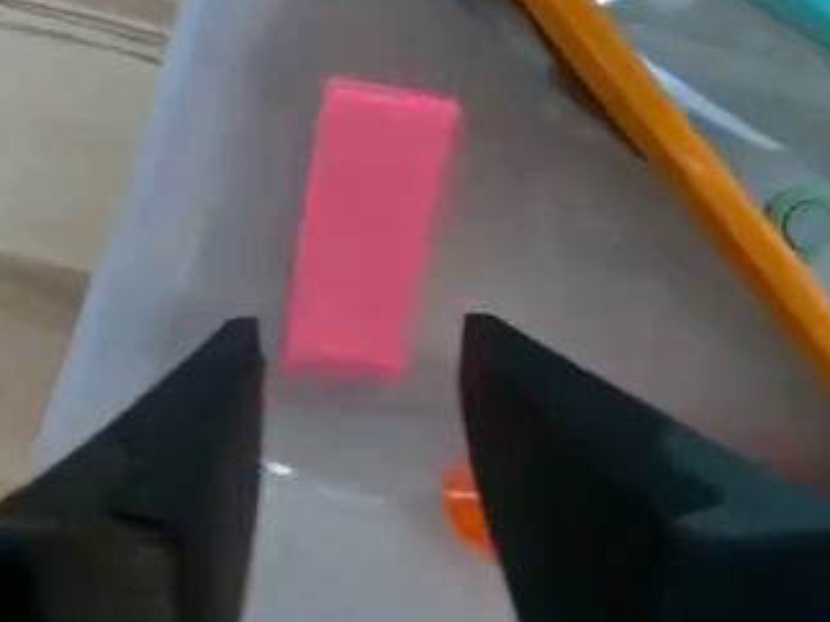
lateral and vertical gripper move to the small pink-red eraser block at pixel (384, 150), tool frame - 0.1 inches to the right and 0.8 inches up
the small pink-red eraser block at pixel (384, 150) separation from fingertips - 1.3 inches
